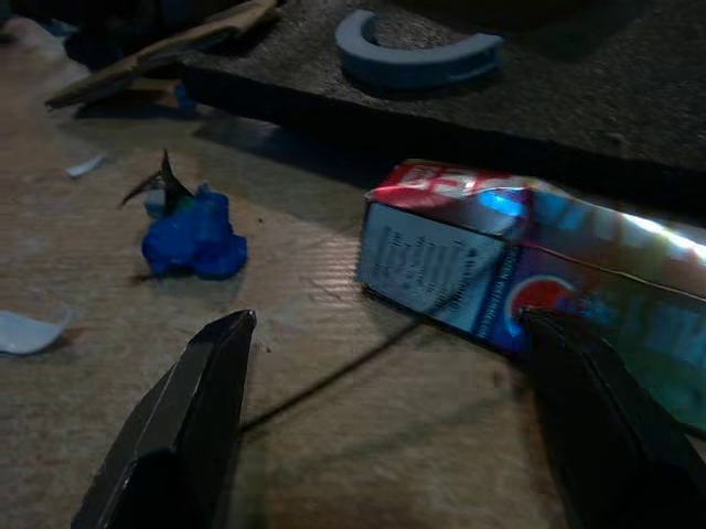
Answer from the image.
### Roughly how much farther back than the surface at column 665, row 371 is the surface at column 335, row 335? Answer in a sentence.
I'd say 3.6 cm.

### Is the distance from the camera to the surface at column 590, row 211 smaller than the distance from the camera to the surface at column 63, row 155? Answer yes or no.
Yes.

### What's farther from the viewpoint: the surface at column 261, row 54 or the surface at column 367, row 436? Answer in a sentence.
The surface at column 261, row 54 is the farther one.

### Under 39 cm from the camera, the surface at column 301, row 34? Answer yes or no.
Yes.

